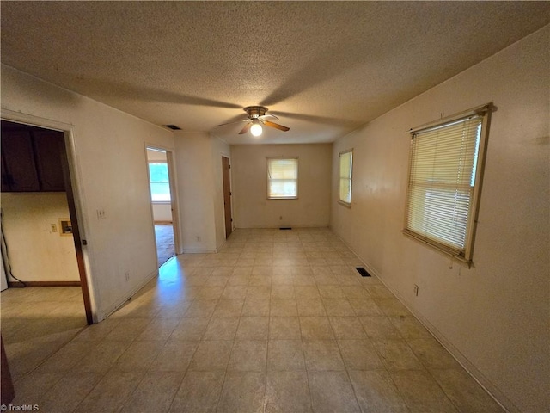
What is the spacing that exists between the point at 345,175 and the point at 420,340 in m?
3.32

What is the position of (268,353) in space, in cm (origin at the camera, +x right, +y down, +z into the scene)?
(-6, 128, 183)

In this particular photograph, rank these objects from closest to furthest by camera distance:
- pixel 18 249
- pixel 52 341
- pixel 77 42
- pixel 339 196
1. pixel 77 42
2. pixel 52 341
3. pixel 18 249
4. pixel 339 196

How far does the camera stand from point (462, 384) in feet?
5.06

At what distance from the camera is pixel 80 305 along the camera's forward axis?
2.53 m

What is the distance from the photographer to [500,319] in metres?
1.40

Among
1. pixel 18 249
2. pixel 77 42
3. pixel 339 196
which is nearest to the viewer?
pixel 77 42

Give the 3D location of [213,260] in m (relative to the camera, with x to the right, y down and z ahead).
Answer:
(-1.12, 0.98, 3.84)

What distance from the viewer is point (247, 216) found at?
602cm

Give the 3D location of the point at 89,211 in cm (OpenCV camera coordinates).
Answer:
(-188, 5, 213)

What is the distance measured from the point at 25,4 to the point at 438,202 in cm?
295

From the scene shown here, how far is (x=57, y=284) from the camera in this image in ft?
9.70

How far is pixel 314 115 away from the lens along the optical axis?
9.40 feet

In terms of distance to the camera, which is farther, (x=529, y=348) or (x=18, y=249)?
(x=18, y=249)

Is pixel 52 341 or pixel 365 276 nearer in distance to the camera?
pixel 52 341

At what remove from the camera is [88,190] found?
2125 millimetres

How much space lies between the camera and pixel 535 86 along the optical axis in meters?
1.21

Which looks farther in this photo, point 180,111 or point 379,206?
point 379,206

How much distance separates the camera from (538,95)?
3.93 feet

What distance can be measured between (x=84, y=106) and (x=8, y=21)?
46.1 inches

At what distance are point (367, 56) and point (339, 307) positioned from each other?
2.41 metres

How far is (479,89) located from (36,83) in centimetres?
337

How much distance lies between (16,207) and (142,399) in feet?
10.1
